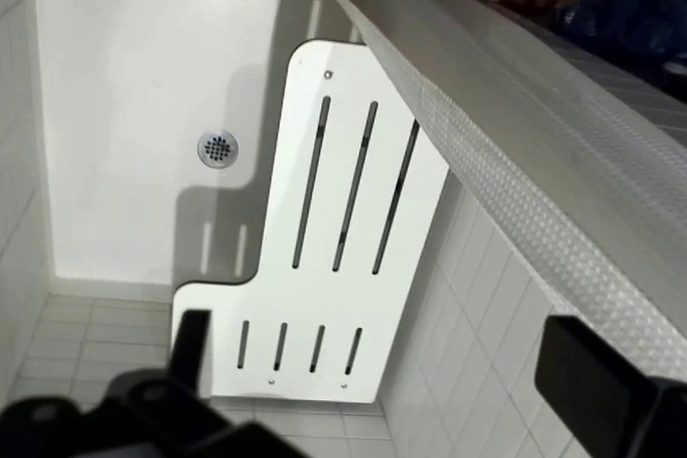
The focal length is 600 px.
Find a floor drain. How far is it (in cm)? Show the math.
Position in the image: (217, 143)
Edges: (197, 149), (237, 149)
Span in pixels = 237 - 197 = 40 px
Real span ≈ 10.5 cm
Depth = focal length × real span / span in pixels = 600 × 10.5 / 40 = 157.5 cm
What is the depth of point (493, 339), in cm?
109.7
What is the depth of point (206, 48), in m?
1.446
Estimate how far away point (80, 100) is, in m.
1.496
